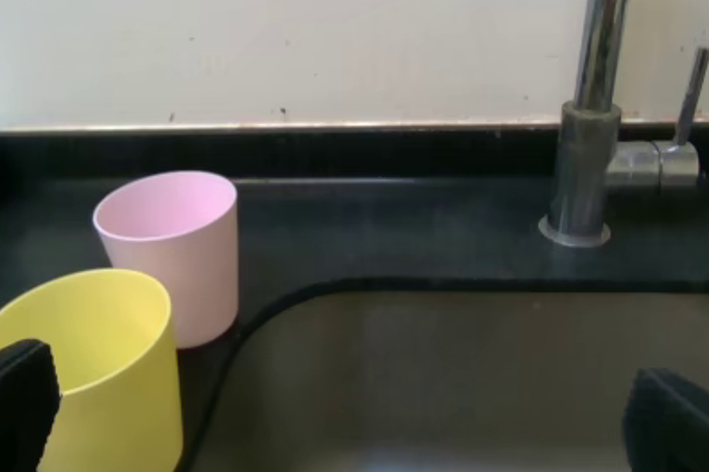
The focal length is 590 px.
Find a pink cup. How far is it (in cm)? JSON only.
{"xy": [166, 219], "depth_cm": 35.8}
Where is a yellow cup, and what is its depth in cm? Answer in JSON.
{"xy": [97, 311], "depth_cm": 27.2}
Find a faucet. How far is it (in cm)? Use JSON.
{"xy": [600, 164], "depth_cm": 40.0}
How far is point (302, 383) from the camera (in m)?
0.325
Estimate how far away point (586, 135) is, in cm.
39.2
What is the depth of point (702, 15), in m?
0.466
